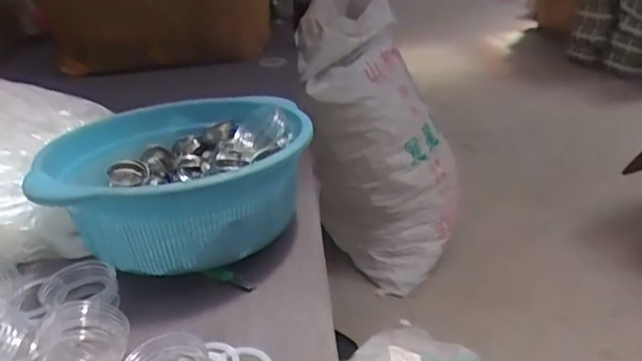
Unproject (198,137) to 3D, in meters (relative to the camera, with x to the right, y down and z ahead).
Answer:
(-0.159, -0.056, 0.730)

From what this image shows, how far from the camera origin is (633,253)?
5.514ft

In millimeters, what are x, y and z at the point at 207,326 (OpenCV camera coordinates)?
(-103, 132, 507)

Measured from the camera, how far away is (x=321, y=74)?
142.0cm

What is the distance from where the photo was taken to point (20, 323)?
0.435 m

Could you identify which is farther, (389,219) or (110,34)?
(389,219)

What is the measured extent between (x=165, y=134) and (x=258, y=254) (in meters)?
0.240

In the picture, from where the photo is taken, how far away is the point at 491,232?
1758 mm

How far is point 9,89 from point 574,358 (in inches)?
51.04

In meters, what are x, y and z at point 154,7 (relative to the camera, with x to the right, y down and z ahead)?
(-0.351, -0.364, 1.179)

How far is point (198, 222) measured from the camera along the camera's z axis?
0.520 meters

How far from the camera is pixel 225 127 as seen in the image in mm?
699

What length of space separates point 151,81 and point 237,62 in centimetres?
21.2

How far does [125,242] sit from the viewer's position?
1.728 ft

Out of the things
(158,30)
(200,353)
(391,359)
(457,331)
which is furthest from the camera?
(457,331)

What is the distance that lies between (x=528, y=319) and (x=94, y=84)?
1.258m

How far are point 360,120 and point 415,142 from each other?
0.199 metres

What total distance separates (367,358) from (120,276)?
1.371 ft

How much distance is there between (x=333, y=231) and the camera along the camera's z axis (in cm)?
166.1

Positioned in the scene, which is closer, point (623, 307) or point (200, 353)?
point (200, 353)

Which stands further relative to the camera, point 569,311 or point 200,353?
point 569,311

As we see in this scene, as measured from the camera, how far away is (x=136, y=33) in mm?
1237

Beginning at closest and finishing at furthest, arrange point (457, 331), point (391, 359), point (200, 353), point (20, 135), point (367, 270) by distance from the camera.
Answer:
point (200, 353) < point (20, 135) < point (391, 359) < point (457, 331) < point (367, 270)
